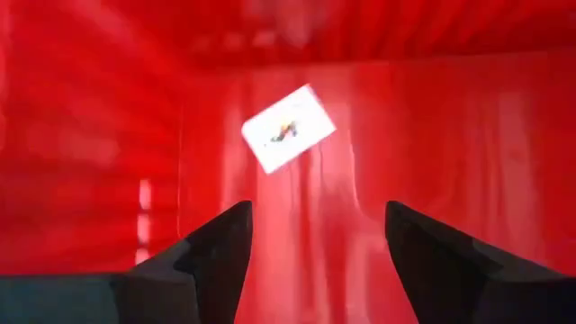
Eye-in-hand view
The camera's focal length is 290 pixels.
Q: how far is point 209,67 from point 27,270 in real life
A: 253 mm
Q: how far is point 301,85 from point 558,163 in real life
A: 285 mm
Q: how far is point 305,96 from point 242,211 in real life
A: 263 mm
